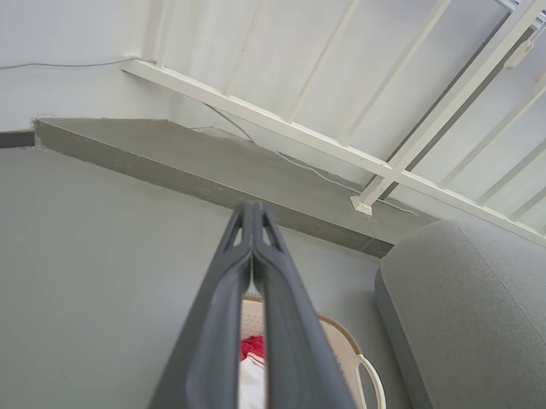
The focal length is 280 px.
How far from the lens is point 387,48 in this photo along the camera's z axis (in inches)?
31.76

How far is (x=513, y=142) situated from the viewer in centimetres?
93.9

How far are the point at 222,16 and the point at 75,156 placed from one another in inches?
21.90

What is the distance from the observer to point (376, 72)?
0.837 metres

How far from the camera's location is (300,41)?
0.822 meters

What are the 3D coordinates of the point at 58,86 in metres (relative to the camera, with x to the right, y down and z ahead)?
(-0.499, -0.277, 0.580)

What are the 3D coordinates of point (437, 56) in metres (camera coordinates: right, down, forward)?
(0.490, -0.443, 0.856)

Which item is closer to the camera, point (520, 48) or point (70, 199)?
point (70, 199)

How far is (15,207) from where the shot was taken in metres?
0.504

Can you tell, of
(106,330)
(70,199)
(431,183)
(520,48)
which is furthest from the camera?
(431,183)

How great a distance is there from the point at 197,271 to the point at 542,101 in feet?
3.622

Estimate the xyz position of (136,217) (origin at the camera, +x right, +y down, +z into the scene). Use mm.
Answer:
(-325, 31, 634)

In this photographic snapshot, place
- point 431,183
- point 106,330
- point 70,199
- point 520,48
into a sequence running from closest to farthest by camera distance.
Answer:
point 106,330 → point 70,199 → point 520,48 → point 431,183

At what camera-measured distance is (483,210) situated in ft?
3.403

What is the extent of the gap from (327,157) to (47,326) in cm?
95.6

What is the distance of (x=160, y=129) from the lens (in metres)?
0.811

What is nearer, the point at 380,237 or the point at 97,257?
the point at 97,257

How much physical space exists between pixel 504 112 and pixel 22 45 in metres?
1.332

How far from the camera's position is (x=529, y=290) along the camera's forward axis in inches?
19.92

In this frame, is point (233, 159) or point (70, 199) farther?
point (233, 159)

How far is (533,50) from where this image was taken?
812 millimetres

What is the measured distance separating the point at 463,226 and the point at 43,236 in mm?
870

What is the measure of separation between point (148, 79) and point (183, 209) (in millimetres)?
355
